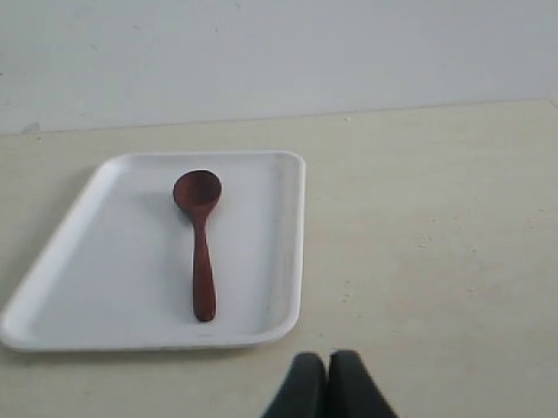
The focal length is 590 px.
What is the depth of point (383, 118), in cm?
67.6
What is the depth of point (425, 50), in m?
0.65
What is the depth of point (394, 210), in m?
0.51
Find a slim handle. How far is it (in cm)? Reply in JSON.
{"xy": [204, 291], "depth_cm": 40.8}
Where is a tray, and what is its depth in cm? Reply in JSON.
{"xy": [109, 285], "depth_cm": 42.7}
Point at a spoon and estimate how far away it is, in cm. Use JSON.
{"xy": [198, 187], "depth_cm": 51.5}
